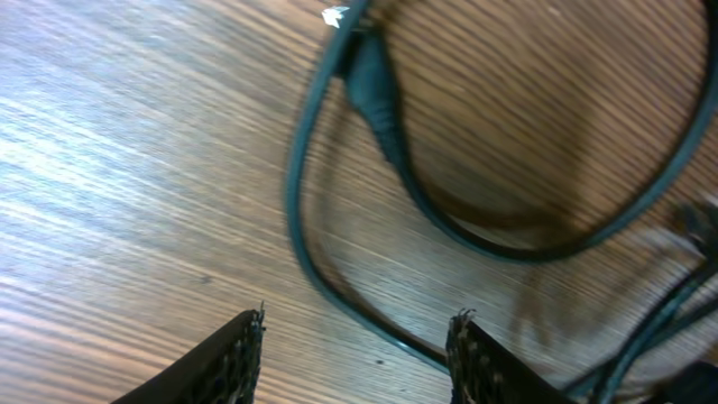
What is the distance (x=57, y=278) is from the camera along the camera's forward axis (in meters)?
0.132

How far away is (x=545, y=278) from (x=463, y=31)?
4.17 inches

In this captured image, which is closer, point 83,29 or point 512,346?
point 83,29

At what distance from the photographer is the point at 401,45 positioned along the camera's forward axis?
0.347ft

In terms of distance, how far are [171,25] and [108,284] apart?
0.097 m

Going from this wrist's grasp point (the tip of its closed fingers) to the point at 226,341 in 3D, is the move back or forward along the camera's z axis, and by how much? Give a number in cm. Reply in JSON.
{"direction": "back", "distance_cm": 2.2}

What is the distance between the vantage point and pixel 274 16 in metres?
0.099

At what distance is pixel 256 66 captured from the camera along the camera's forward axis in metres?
0.105

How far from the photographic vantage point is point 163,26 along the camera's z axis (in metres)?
0.098

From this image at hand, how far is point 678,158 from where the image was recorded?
0.131 m

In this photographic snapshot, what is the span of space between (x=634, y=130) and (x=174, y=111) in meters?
0.152

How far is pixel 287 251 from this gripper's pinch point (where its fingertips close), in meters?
0.050

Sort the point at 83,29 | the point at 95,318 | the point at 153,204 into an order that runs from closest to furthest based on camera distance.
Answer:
the point at 83,29, the point at 153,204, the point at 95,318

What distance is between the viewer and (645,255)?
151mm

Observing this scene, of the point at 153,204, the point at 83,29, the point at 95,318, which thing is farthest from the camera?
the point at 95,318

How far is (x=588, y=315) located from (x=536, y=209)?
2.73 inches

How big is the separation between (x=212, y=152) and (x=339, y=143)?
40mm

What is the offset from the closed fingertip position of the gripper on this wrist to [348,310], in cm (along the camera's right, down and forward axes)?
(-0.4, 1.0, 5.5)

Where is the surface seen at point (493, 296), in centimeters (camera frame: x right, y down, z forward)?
(5.7, 4.0, 15.5)

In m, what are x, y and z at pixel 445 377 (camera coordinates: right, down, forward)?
(0.042, 0.085, 0.177)

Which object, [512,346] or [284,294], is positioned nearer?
[284,294]

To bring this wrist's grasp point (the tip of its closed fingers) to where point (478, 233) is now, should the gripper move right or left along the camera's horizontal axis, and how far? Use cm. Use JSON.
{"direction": "right", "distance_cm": 4.6}

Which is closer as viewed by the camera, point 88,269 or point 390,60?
point 390,60

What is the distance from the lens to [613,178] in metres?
0.133

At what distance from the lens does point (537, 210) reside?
136 millimetres

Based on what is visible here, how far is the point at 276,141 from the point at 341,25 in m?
0.040

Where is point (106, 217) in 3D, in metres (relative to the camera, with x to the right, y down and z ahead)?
(-0.086, 0.005, 0.122)
